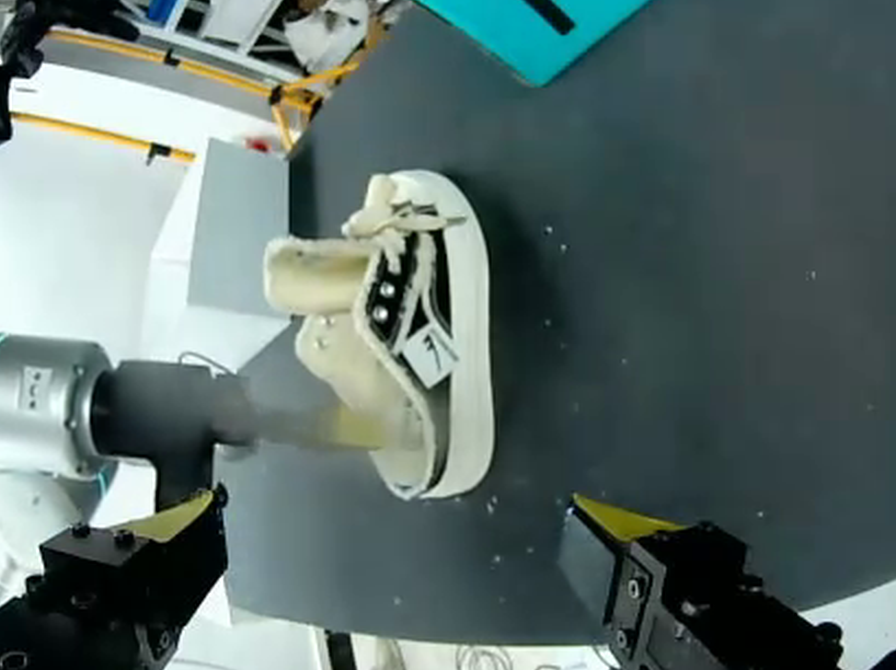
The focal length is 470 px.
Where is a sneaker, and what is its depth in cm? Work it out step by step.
Position in the image: (391, 296)
Edge pixels: (351, 217), (481, 476)
Span in the image = √((481 − 351)² + (476 − 217)²) = 290 px
Physical span ≈ 20.0 cm
Distance = focal length × physical span ÷ span in the image = 470 × 20.0 ÷ 290 = 32.4 cm
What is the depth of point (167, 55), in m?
1.579
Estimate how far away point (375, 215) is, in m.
0.322
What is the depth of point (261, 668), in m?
1.373
